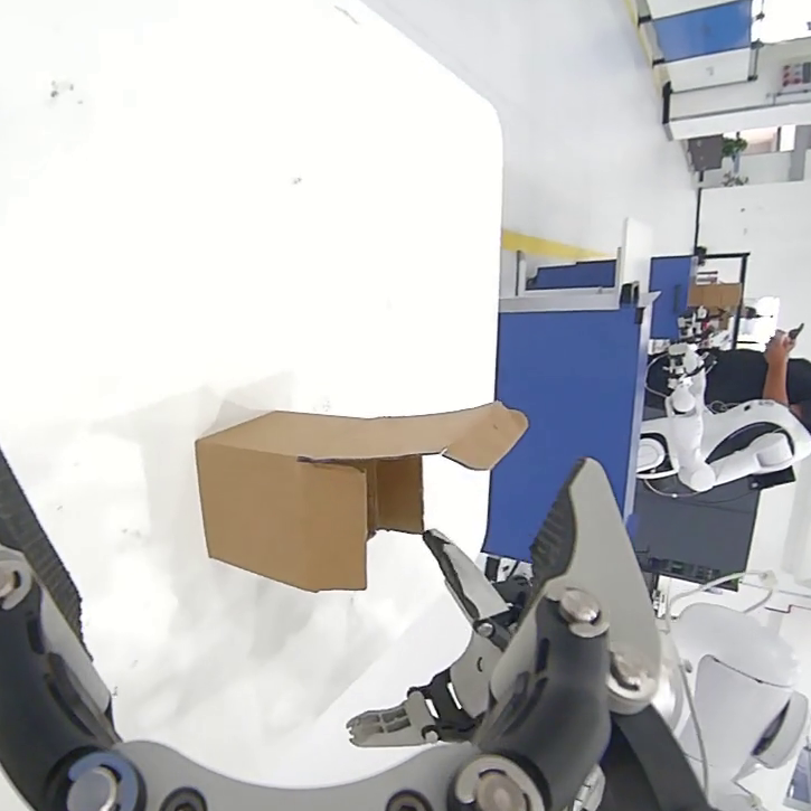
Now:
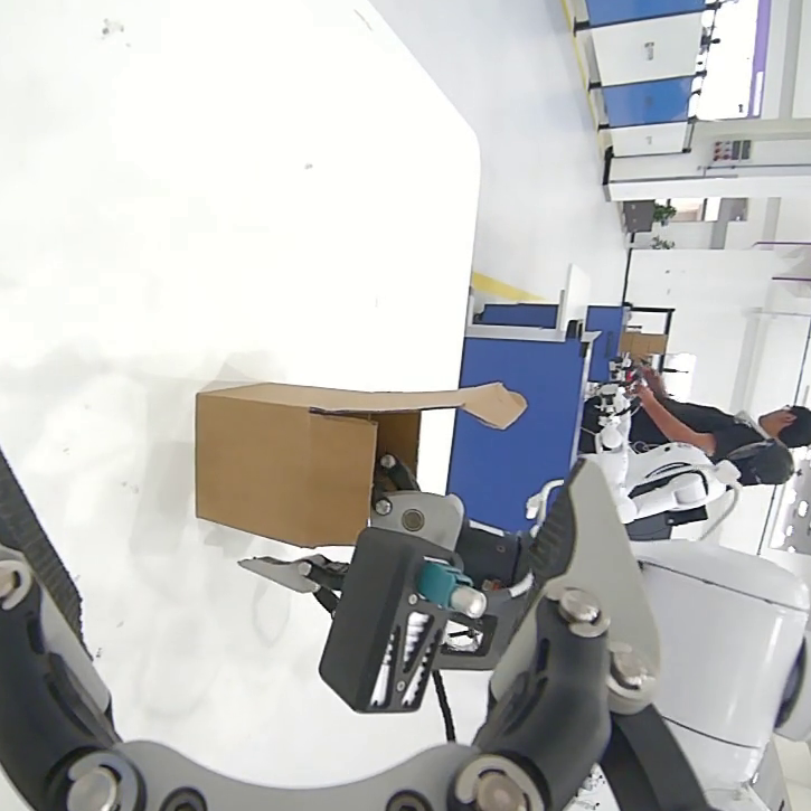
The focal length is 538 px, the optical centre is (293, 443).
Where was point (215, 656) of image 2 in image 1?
[244, 679]
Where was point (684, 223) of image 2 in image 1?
[757, 155]
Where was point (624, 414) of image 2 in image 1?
[697, 374]
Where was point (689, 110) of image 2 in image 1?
[752, 34]
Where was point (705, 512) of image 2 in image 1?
[792, 474]
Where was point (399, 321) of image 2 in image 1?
[420, 321]
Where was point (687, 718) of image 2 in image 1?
[707, 762]
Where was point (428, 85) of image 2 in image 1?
[432, 70]
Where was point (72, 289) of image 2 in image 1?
[53, 360]
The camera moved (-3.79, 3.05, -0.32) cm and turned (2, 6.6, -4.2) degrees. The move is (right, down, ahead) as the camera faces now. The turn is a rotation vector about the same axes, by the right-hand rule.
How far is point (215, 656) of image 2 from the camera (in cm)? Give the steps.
Match in image 1: (244, 679)
Lens distortion: small
With the camera's turn undone = (244, 679) rotated by (-2, -6.6, 4.2) degrees = (161, 700)
Disparity in x = 161 - 215 = -54 px
Pixels from centre = 161 - 293 = -132 px
Depth = (focal length * move right - pixels from centre * move ahead) / disparity = (538 * (-3.79) - (-132) * (-0.32)) / (-54) = (-2039.02 - 42.24) / (-54) = -2081.26 / (-54) = 38.5 cm
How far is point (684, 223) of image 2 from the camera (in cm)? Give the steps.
Match in image 1: (757, 155)
Lens distortion: too large to triangulate
Depth ~ 550.6 cm
